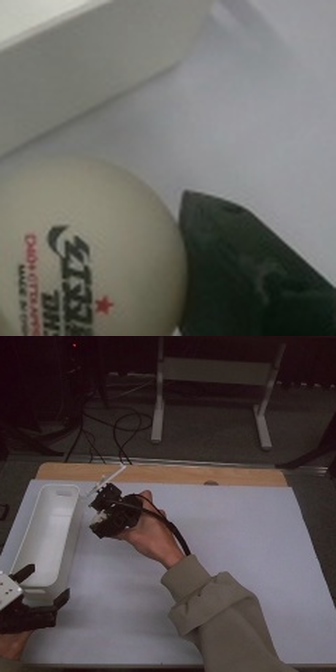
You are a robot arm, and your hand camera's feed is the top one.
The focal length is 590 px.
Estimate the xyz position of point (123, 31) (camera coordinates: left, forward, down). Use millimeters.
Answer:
(19, 241, -54)

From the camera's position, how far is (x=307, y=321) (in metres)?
0.08

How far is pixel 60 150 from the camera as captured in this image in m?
0.29

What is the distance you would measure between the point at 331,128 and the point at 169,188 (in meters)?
0.09

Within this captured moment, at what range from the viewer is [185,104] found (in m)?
0.32

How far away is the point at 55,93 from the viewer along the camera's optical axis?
25.0cm

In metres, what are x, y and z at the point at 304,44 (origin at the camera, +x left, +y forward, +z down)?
(-0.069, 0.349, -0.065)

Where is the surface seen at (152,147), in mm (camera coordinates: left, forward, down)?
(9, 300, -10)

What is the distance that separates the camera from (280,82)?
0.34 metres

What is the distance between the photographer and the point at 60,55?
0.23m

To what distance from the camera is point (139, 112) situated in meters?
0.31

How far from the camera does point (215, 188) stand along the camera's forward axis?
0.979ft

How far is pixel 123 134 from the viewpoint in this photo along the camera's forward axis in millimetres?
299
